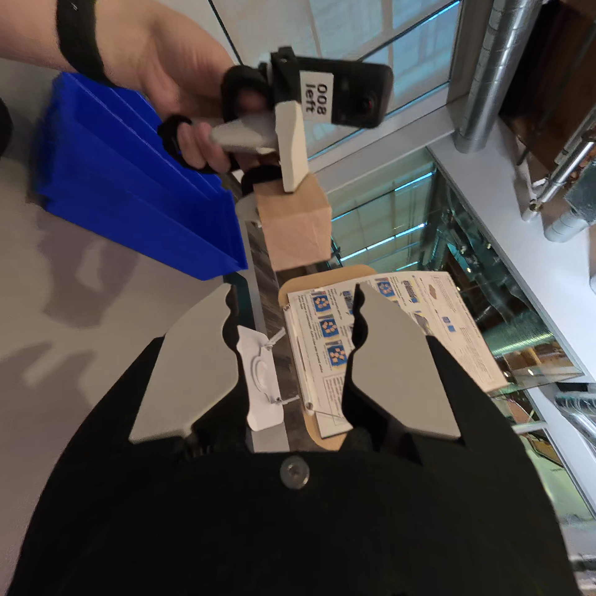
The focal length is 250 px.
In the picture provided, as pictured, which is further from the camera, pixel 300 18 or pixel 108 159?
pixel 300 18

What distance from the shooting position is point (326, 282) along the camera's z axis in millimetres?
557

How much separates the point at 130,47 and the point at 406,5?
3.370 meters

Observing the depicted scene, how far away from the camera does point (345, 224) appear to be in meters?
4.822

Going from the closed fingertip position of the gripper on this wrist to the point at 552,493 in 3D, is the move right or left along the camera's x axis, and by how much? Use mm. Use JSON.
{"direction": "right", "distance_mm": 3107}

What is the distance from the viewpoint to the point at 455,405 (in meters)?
0.067

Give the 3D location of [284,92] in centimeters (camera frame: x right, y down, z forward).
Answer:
(-0.8, -12.7, 15.5)

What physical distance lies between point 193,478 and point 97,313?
0.335 metres

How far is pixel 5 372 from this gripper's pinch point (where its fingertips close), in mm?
266

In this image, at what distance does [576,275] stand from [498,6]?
223.0 cm

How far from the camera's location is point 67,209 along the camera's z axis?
289mm

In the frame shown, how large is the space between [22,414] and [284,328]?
366mm

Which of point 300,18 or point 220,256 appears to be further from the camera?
point 300,18

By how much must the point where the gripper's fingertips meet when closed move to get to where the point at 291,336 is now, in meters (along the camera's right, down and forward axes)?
(-0.011, 0.081, 0.343)

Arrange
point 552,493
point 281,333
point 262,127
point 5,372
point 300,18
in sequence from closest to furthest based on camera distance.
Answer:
1. point 262,127
2. point 5,372
3. point 281,333
4. point 300,18
5. point 552,493

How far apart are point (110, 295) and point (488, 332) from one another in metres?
5.520

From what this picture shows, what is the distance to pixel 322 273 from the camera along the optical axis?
1.863ft

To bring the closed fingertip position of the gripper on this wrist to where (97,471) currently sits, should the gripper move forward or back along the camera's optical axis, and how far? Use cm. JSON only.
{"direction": "back", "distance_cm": 9.1}

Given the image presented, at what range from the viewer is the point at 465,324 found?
56.9 centimetres

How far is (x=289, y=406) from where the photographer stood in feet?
7.696

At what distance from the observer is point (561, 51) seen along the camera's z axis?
222.7cm

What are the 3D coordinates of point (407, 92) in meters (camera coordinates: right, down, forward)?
(1.279, -2.396, 2.914)

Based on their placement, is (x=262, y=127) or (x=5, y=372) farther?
(x=5, y=372)

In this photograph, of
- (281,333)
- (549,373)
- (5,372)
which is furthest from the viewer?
(549,373)

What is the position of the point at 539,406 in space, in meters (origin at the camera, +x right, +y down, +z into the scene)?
(2.841, 1.282, 2.947)

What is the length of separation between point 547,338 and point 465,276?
1899mm

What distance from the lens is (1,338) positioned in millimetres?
218
